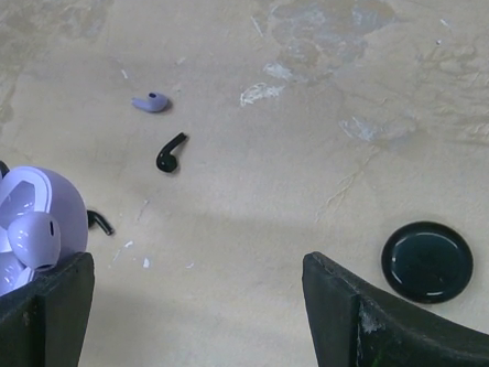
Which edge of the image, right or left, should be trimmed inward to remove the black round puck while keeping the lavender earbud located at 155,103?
right
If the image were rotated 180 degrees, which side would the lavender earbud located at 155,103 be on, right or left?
right
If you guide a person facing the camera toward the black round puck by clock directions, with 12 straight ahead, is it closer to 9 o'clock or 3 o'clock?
9 o'clock
